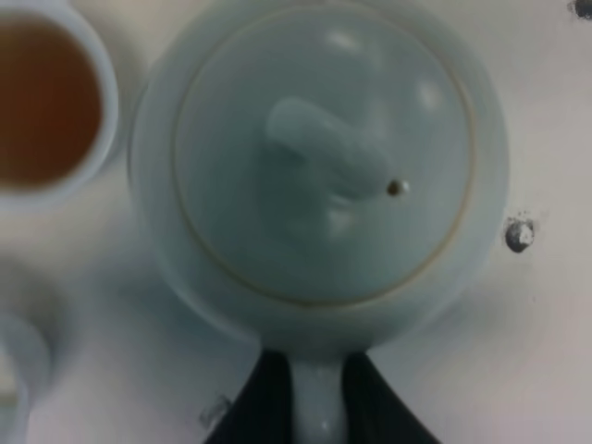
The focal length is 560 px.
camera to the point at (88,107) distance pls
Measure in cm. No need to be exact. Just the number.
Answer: 18
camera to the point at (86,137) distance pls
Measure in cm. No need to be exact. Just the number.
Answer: 17
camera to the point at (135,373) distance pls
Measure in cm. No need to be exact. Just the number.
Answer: 20
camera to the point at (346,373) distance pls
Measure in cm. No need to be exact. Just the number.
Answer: 11
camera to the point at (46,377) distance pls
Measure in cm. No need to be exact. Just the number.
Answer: 19
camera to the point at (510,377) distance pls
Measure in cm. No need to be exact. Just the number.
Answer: 19
